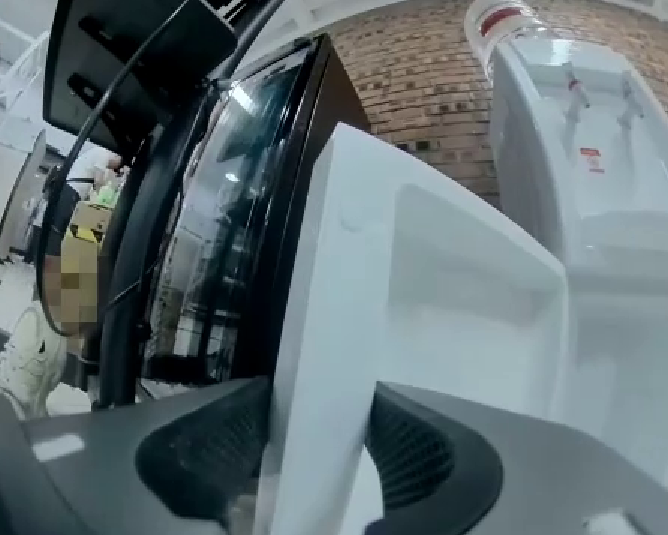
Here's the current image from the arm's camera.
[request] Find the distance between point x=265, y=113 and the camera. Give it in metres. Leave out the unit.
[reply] 0.426
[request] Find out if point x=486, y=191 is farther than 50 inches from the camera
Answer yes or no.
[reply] No
